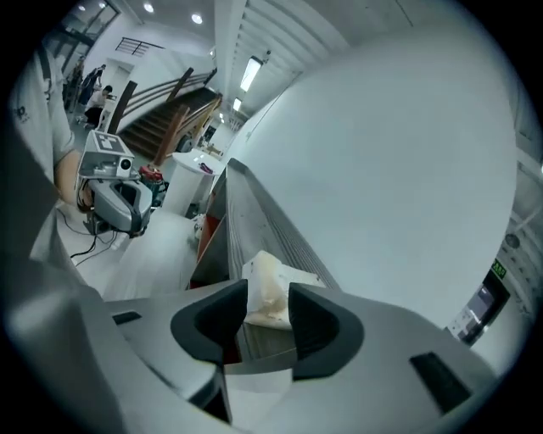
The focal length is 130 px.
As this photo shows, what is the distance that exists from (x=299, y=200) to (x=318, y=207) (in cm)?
7.1

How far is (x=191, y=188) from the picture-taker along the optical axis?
1108mm

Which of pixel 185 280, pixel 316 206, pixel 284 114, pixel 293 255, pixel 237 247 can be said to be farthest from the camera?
pixel 284 114

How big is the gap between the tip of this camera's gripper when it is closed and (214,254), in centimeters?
25.4

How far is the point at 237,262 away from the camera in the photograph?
0.515 ft

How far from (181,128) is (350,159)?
3277 mm

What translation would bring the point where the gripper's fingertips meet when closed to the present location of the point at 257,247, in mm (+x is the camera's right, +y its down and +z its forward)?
(-16, 0, 104)

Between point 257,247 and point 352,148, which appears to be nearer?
point 257,247

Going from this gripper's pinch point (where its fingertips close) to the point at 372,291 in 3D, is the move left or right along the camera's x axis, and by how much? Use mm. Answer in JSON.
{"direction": "right", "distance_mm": 155}

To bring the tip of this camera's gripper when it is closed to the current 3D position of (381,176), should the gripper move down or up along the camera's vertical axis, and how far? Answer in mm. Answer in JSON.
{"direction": "up", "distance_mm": 123}

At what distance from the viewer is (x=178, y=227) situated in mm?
791

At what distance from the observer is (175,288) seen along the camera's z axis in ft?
1.55

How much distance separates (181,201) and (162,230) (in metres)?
0.53

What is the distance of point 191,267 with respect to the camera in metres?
0.63

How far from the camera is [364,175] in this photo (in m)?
0.21

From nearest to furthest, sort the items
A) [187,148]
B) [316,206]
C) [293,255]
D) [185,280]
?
[293,255] < [316,206] < [185,280] < [187,148]

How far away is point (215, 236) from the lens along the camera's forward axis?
28.4 cm

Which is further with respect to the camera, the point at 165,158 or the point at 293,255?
the point at 165,158

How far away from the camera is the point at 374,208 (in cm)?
18.1

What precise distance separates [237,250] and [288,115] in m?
0.88

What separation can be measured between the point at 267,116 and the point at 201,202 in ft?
5.29

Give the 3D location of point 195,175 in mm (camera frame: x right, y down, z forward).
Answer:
(-701, -376, 1050)

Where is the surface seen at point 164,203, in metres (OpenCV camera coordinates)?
(-1.136, -0.124, 1.115)

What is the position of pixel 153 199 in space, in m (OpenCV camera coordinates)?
(-1.396, -0.190, 1.193)

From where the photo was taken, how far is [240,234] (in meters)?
0.22

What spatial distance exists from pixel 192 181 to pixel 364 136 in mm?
1282

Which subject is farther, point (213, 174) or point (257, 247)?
point (213, 174)
